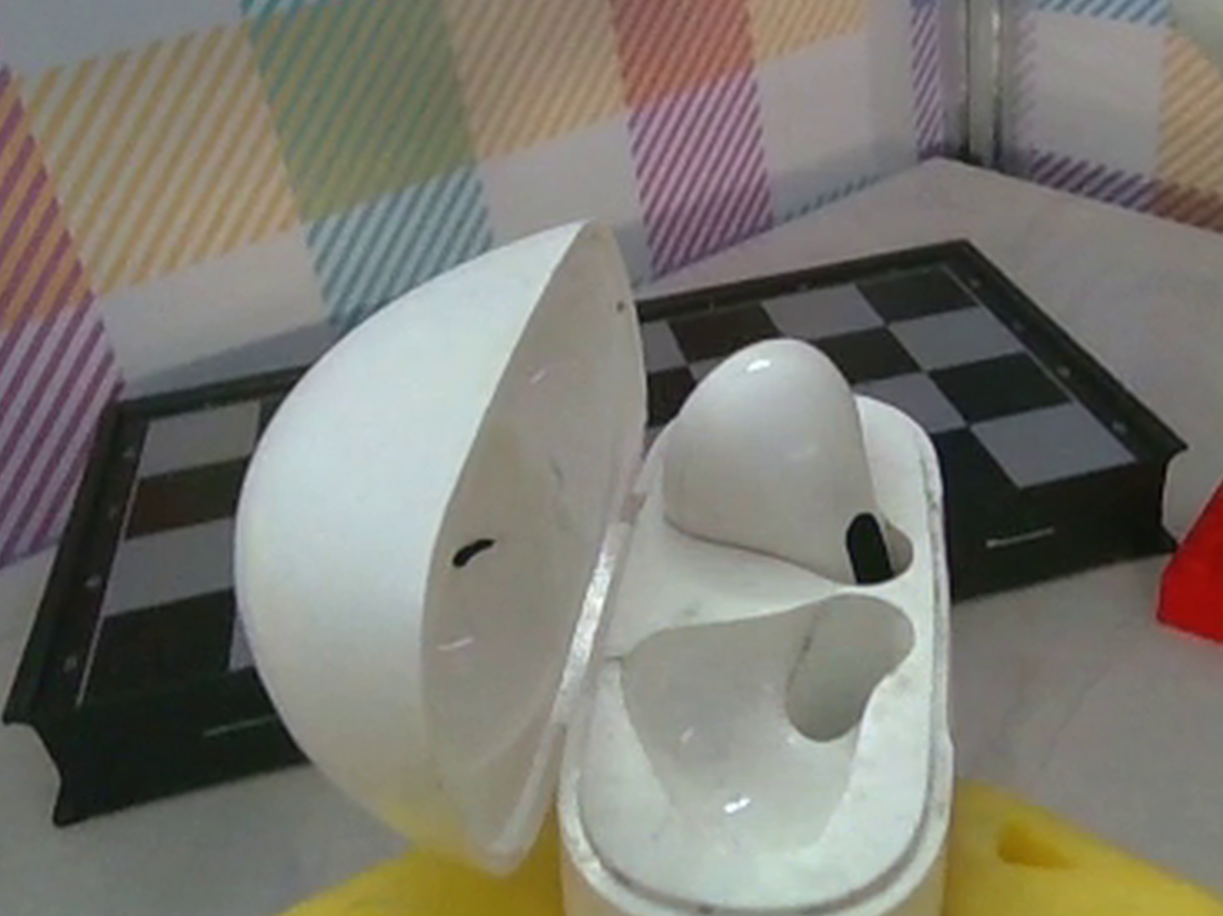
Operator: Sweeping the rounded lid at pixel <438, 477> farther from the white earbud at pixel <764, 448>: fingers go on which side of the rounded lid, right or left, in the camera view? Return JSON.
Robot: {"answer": "right"}
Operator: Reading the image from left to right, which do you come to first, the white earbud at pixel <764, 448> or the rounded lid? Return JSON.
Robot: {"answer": "the rounded lid"}
